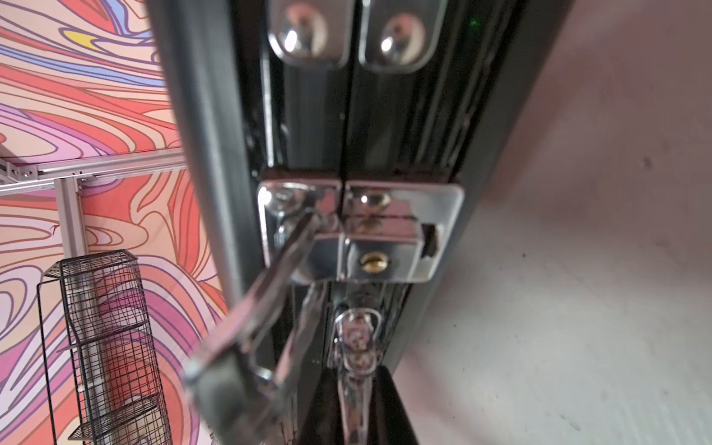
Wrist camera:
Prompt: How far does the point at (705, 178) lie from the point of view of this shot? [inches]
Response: It's 3.2 in away.

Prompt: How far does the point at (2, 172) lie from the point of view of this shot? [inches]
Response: It's 21.1 in away.

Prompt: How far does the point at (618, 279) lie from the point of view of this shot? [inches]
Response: It's 4.1 in away.

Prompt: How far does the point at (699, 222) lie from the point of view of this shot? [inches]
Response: It's 3.3 in away.

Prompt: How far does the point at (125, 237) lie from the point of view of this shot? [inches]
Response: It's 24.4 in away.

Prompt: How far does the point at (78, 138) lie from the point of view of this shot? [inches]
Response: It's 22.1 in away.

